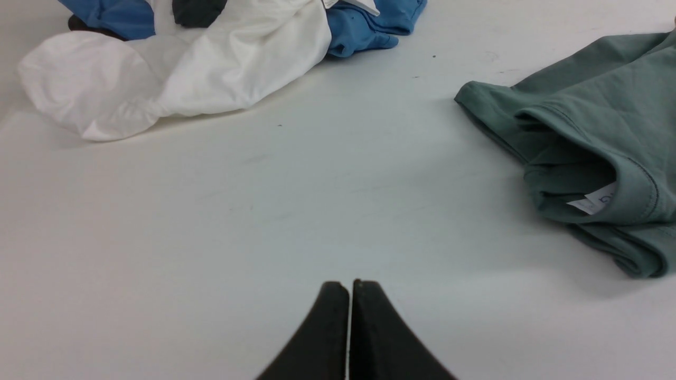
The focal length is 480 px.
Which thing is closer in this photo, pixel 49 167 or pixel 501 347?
pixel 501 347

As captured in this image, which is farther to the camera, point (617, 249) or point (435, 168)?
point (435, 168)

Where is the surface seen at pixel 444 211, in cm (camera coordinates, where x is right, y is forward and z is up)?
(6.8, 31.4, -1.1)

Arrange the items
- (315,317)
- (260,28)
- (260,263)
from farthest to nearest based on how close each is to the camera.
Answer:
1. (260,28)
2. (260,263)
3. (315,317)

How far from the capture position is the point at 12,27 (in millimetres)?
624

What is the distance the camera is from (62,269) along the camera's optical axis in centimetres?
29.9

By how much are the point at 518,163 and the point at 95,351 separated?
293 millimetres

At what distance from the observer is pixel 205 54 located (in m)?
0.425

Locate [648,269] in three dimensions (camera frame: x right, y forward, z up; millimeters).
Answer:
(163, 253, -39)

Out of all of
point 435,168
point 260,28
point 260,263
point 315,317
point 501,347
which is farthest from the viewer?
point 260,28

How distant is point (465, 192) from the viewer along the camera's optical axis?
12.84 inches

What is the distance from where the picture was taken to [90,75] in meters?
0.465

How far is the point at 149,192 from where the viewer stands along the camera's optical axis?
0.351 metres

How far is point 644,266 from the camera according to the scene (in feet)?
0.831

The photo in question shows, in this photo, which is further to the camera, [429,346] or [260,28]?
[260,28]

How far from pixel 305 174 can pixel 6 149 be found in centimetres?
26.7

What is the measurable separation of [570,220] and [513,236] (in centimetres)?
3.4

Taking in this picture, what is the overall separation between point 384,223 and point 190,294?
12.6 cm

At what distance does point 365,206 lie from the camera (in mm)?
323

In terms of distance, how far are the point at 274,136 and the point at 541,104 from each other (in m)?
0.203

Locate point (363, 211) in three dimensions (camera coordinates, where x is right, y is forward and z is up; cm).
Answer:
(1.5, 31.9, -1.1)

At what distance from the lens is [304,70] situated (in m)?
0.457

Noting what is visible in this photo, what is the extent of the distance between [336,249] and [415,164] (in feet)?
0.329
